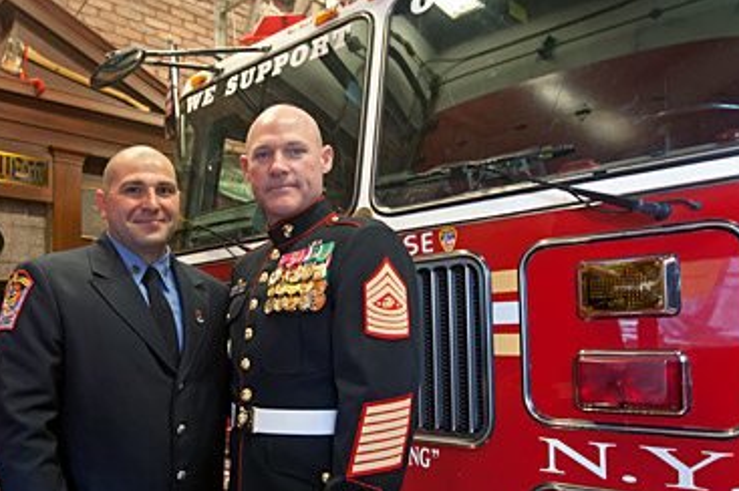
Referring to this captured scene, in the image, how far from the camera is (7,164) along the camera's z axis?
446cm

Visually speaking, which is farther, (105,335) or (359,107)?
(359,107)

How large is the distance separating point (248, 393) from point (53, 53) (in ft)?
13.8

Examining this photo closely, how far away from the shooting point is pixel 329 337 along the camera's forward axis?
160 cm

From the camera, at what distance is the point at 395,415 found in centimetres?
152

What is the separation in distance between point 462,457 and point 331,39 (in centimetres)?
154

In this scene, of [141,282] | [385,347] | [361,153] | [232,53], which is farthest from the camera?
[232,53]

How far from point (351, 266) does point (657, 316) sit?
70 centimetres

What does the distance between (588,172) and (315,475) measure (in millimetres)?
1006

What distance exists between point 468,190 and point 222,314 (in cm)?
78

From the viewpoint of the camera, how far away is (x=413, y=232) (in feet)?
7.36

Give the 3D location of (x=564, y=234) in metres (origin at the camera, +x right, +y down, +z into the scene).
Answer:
(0.47, -0.02, 1.91)

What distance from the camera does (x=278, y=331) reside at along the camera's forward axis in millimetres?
1639

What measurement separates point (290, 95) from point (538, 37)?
37.7 inches

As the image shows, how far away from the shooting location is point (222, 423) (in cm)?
182

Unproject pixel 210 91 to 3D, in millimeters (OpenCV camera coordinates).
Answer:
(-719, -678, 3187)

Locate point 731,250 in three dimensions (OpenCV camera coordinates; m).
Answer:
(0.74, 0.02, 1.67)

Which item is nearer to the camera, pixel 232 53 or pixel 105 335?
pixel 105 335

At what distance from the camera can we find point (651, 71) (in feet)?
6.57

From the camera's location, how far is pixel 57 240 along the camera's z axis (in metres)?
4.63

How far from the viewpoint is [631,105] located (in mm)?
1984

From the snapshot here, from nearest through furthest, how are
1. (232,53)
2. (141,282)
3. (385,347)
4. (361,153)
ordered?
(385,347)
(141,282)
(361,153)
(232,53)
